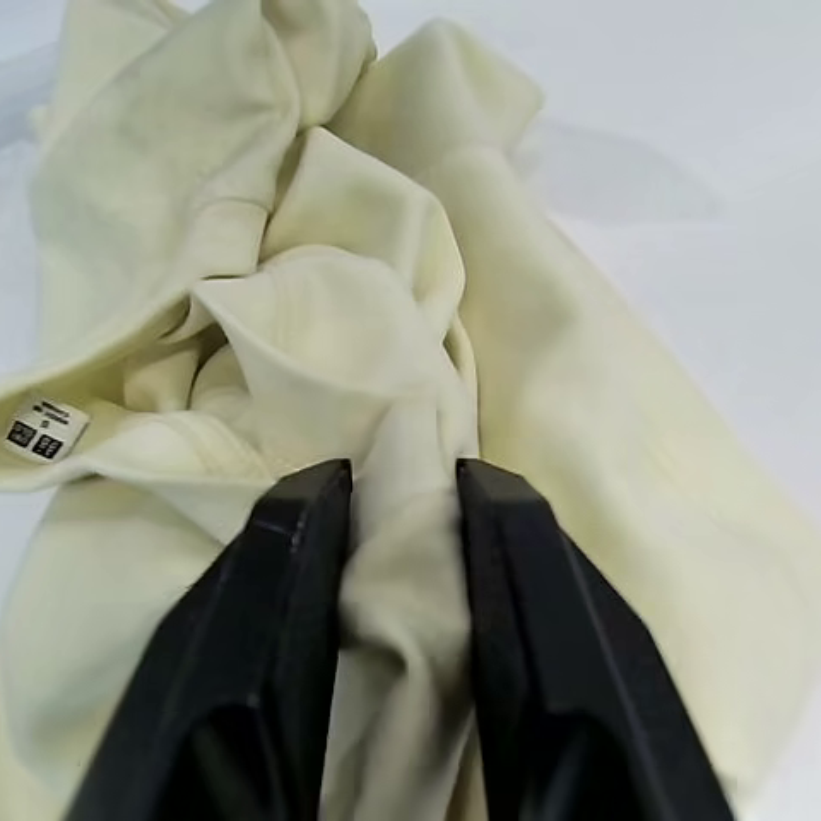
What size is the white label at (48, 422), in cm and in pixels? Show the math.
Real size ≈ 1.4 cm
Opposite edges: (31, 458), (58, 403)
Size in pixels = √((58 - 31)² + (458 - 403)²) = 61 px
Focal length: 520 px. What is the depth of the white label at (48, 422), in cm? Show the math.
Distance from the camera = focal length · real size / size in pixels = 520 · 1.4 / 61 = 11.9 cm
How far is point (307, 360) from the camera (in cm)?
10.9
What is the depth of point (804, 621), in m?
0.096
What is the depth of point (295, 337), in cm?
11.1
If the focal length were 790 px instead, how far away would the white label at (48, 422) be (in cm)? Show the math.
Distance from the camera = focal length · real size / size in pixels = 790 · 1.4 / 61 = 18.1 cm
